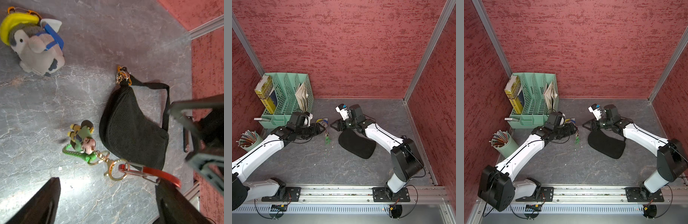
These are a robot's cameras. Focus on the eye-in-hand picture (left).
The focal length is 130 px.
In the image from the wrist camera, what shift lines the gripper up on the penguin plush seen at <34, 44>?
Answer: I'd say 0.098 metres to the left and 0.086 metres up.
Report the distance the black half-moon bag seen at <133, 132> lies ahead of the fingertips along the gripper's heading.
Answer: 0.210 metres from the fingertips.
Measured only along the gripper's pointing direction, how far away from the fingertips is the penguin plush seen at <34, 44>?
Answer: 0.126 metres along the approach axis.
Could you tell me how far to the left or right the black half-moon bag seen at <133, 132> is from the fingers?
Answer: Approximately 0.069 metres to the right.
